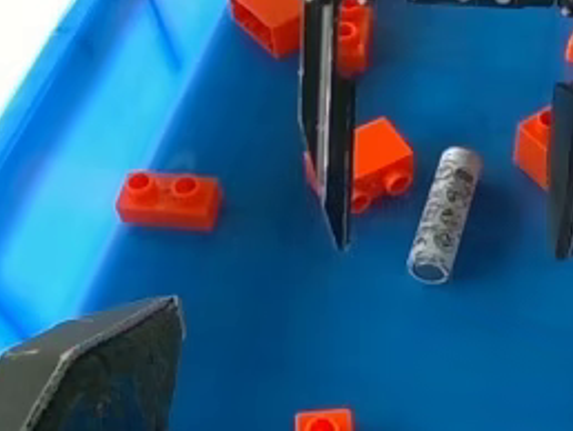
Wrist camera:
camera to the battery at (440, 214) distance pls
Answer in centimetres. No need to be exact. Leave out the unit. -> 25
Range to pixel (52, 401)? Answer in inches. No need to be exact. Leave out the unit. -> 3
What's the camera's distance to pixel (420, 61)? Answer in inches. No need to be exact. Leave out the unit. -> 12
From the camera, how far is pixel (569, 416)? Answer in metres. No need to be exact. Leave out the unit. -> 0.22
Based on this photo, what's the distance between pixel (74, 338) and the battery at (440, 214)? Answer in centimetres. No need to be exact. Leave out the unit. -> 18
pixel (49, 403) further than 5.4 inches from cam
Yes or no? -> No
